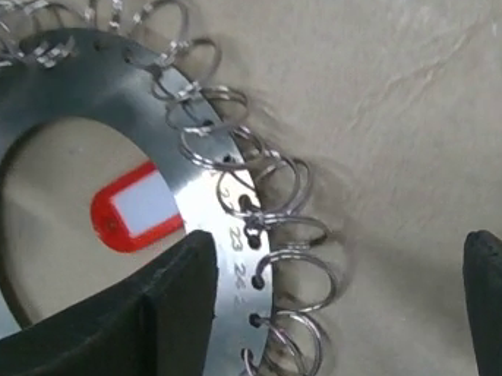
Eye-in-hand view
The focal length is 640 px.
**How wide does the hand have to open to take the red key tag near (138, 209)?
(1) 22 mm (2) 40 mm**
(1)

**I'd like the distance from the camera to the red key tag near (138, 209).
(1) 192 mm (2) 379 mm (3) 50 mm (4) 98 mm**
(1)

